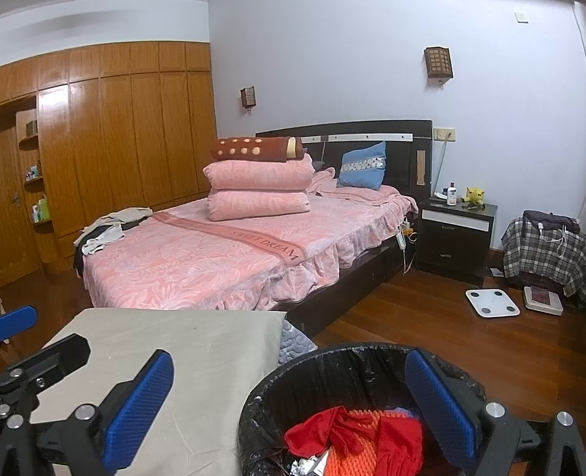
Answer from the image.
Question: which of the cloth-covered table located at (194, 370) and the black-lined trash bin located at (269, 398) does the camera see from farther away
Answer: The cloth-covered table

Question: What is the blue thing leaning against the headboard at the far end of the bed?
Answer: A blue pillow

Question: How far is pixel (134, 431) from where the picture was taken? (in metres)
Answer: ~0.07 m

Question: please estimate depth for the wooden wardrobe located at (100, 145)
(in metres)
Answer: ~2.60 m

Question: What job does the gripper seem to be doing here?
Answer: Possibly putting cloths into a bin

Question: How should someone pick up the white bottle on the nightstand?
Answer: Grip its body gently and keep it upright

